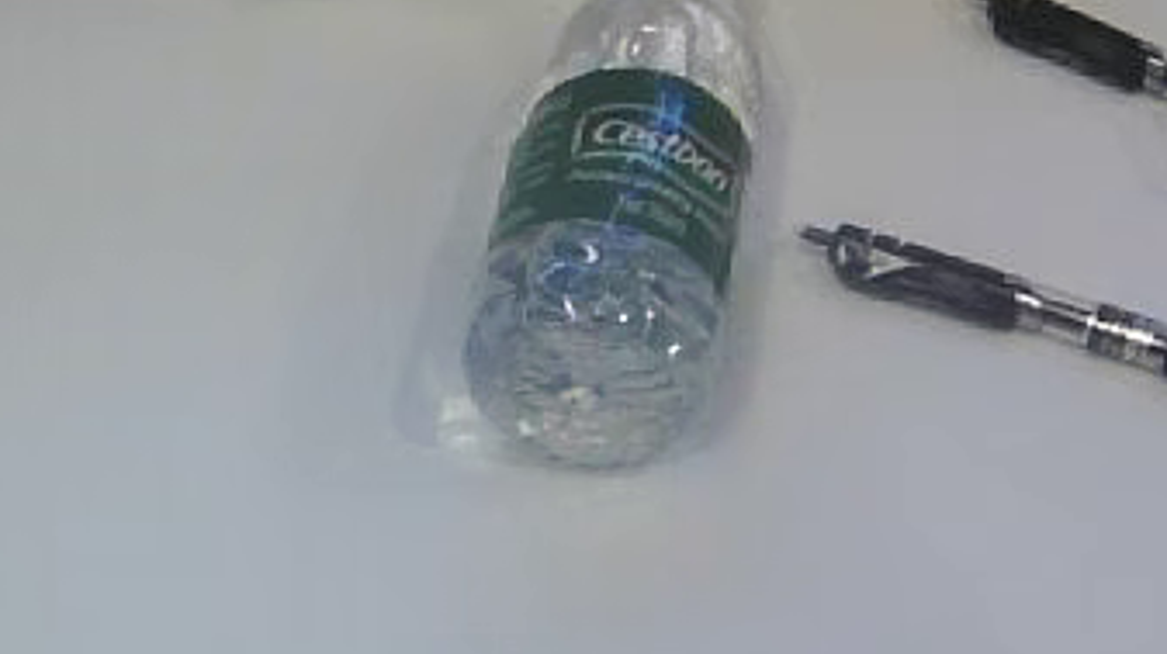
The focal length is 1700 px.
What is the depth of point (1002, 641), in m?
0.374
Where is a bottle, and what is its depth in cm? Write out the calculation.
Position in the image: (590, 347)
Endpoints: (514, 153), (737, 201)
Apparent size = √((737 - 514)² + (201 - 153)²) = 228 px
True size ≈ 5.5 cm
Distance from the camera = focal length · true size / apparent size = 1700 · 5.5 / 228 = 41.0 cm
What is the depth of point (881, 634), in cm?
37.9
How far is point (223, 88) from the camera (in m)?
0.521
